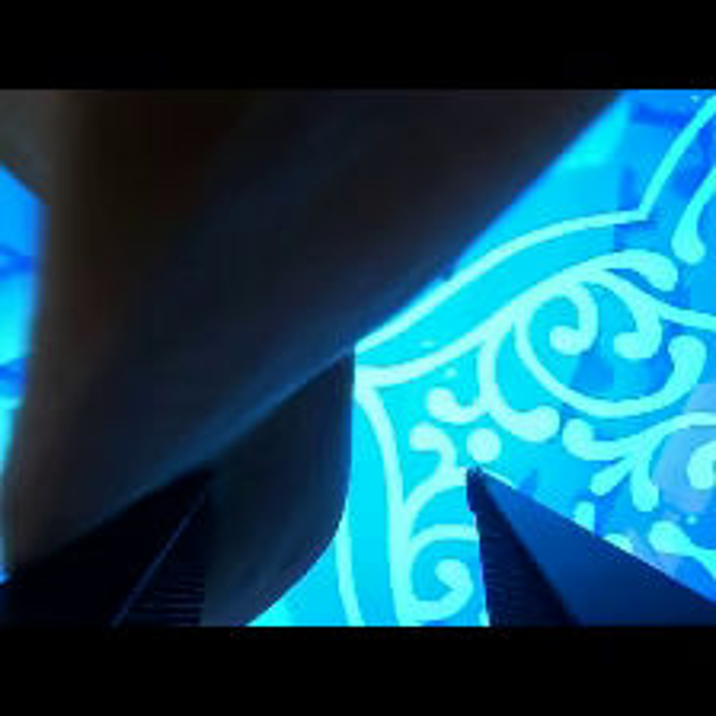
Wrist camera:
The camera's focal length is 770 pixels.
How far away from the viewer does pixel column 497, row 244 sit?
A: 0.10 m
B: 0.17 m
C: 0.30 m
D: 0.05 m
C
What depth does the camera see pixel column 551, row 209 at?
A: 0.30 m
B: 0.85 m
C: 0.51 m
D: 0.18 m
A
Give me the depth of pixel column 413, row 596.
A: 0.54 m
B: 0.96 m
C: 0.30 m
C
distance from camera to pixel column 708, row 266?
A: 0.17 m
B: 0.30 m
B
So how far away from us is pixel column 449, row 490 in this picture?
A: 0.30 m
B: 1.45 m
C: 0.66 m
A
